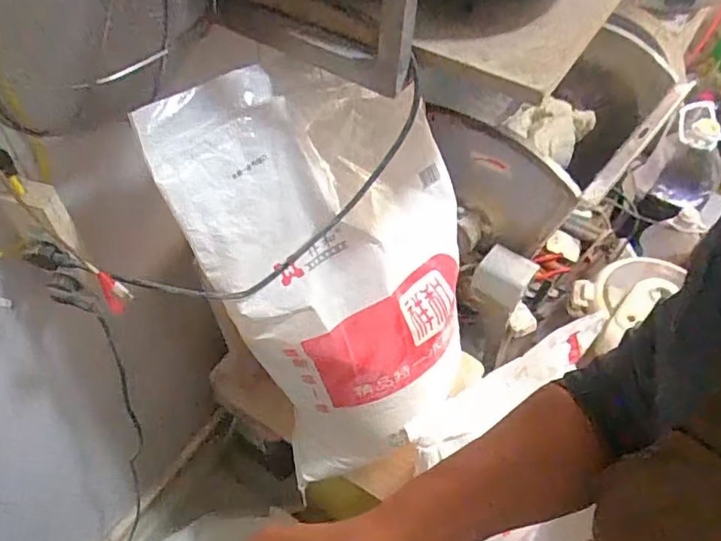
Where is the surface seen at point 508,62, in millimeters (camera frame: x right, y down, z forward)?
(152, -215, 608)

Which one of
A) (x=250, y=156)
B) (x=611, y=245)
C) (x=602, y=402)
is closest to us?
(x=602, y=402)

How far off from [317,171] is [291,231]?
0.08m

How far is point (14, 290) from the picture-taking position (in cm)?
61.4

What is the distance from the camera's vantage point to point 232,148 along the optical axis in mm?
612

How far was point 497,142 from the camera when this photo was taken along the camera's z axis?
3.580 ft

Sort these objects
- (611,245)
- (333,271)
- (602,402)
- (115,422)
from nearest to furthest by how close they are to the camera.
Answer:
(602,402) < (333,271) < (115,422) < (611,245)

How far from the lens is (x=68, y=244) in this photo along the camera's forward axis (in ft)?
2.01

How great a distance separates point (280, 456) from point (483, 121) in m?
0.80

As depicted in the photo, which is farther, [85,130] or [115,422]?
[115,422]

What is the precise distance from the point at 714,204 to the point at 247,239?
66.14 inches

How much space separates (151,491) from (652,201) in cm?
166.3

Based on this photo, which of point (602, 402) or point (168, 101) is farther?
point (168, 101)

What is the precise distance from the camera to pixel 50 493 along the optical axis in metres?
0.97

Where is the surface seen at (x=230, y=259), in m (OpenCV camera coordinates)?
(-0.152, -0.011, 0.641)

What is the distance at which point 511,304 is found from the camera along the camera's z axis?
3.835 feet

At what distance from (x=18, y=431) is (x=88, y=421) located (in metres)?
0.10

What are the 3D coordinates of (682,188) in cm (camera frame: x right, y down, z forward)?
(97.9, -24.4, 178.2)

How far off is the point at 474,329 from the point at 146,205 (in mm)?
877

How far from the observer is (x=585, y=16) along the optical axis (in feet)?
2.17

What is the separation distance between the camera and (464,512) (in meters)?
0.38

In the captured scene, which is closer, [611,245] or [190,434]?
[190,434]

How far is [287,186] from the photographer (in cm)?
66.5
